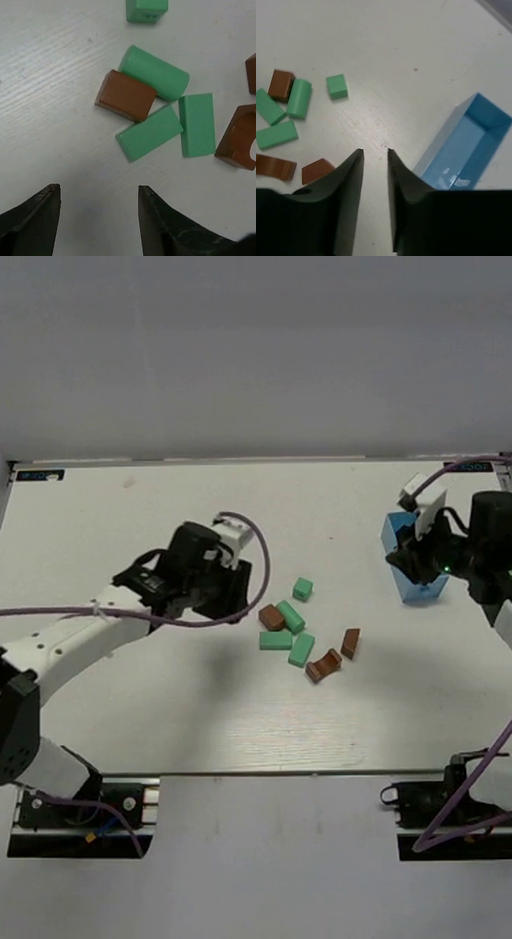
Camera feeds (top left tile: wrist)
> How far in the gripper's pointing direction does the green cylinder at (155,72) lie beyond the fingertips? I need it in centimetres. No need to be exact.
13 cm.
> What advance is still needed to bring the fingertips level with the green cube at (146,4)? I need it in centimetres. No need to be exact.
16 cm.
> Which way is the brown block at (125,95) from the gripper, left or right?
Right.
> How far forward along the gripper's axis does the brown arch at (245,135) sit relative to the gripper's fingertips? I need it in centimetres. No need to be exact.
11 cm.
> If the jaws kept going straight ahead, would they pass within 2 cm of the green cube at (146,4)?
No.
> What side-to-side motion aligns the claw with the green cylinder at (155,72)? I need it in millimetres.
46 mm to the right.
